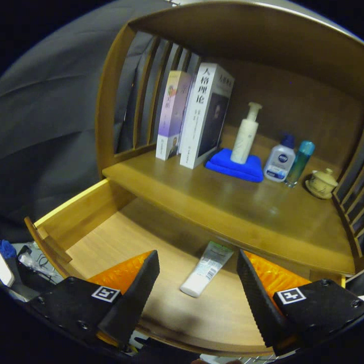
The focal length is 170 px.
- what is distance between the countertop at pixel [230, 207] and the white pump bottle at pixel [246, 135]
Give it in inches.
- Going straight from the countertop at pixel [230, 207] to the white pump bottle at pixel [246, 135] covers 8.4 in.
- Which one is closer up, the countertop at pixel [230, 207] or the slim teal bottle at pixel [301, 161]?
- Comparing how far the countertop at pixel [230, 207] and the slim teal bottle at pixel [301, 161] are from the camera, the nearer is the countertop.
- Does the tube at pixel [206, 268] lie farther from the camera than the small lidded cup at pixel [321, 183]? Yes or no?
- no
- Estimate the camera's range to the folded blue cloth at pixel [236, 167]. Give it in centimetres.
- Measured from the camera, the folded blue cloth at pixel [236, 167] is 34.7 cm away.
